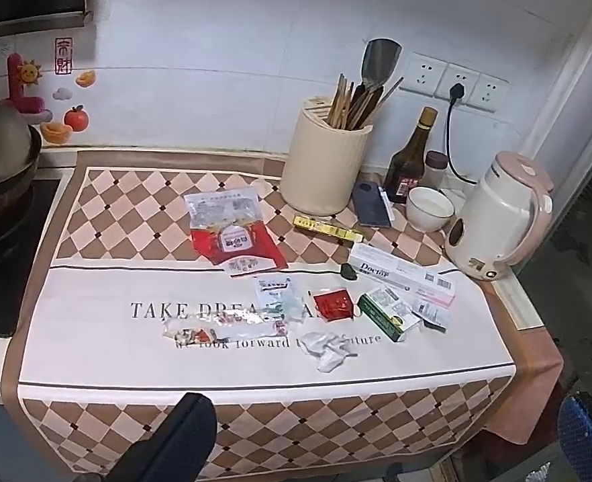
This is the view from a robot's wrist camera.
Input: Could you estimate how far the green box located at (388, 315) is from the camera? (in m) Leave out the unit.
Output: 0.674
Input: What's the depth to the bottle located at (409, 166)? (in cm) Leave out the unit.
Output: 90.2
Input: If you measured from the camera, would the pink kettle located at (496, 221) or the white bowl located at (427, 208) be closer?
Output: pink kettle
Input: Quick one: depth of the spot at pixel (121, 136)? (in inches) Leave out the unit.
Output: 33.7
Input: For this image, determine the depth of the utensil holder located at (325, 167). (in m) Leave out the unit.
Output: 0.790
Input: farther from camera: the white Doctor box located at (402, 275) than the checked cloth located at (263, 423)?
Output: yep
